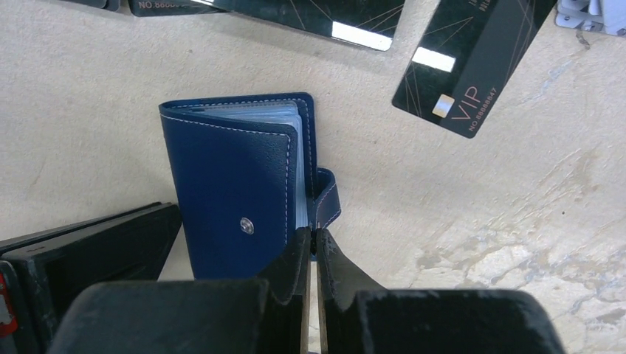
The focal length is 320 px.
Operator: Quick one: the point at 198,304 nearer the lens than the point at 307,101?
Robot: Yes
